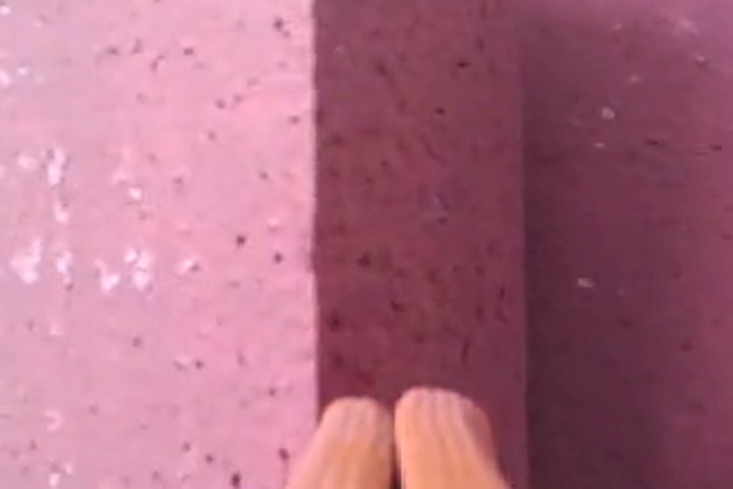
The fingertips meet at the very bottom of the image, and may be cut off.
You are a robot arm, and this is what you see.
Measure the sideways offset of the tilted brick at pixel column 413, row 146 from the jaws.

Maybe 2 mm right.

Guess how far the tilted brick at pixel column 413, row 146 is from the lens.

146 mm from the camera.

